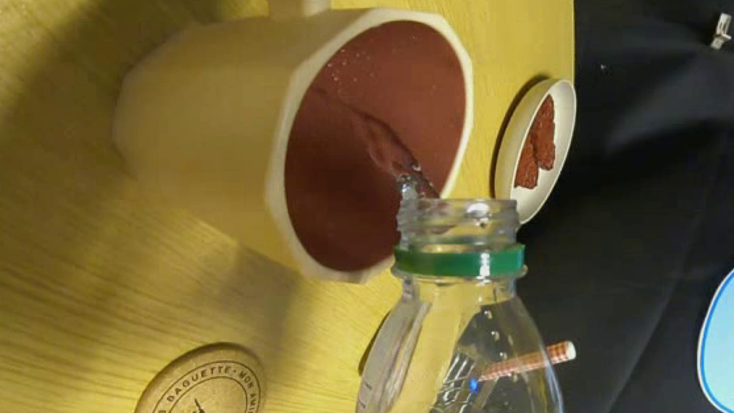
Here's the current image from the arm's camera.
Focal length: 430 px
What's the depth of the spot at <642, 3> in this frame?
68.6 centimetres
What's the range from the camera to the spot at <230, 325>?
23.0 centimetres
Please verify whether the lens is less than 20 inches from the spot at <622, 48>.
no
